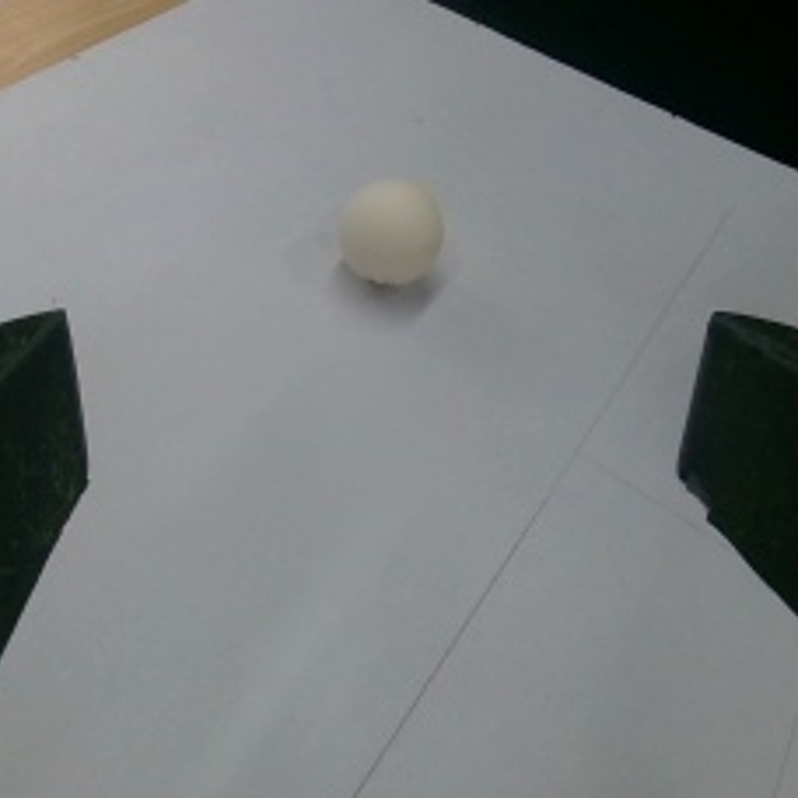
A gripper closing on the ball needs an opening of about 4 cm.
